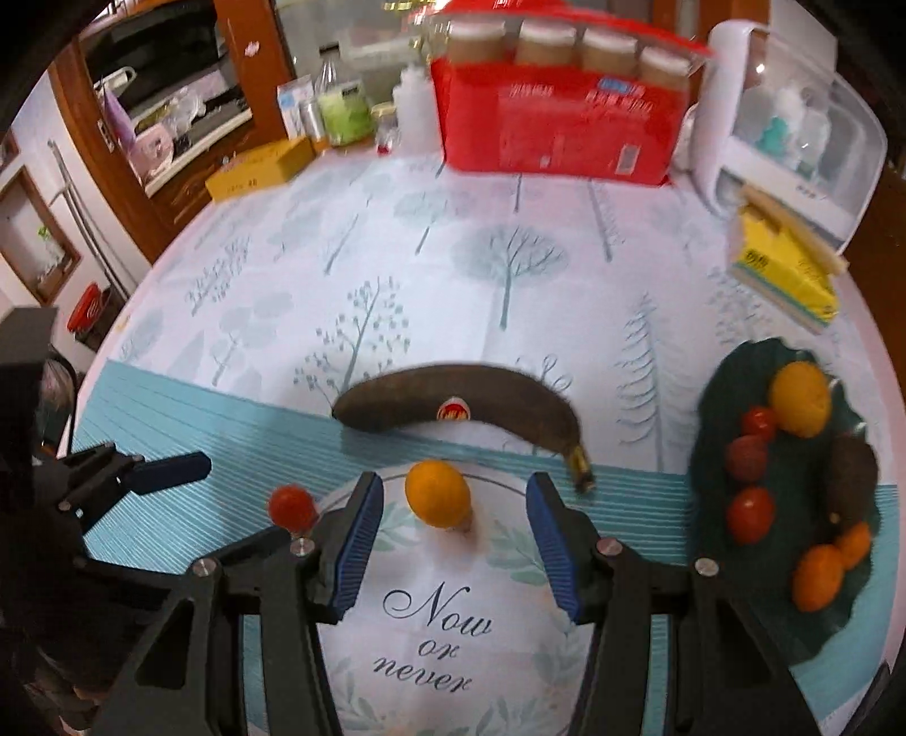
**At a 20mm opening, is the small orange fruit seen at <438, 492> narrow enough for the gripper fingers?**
No

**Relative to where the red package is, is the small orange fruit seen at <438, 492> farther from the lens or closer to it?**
closer

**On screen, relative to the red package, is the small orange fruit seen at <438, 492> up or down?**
down

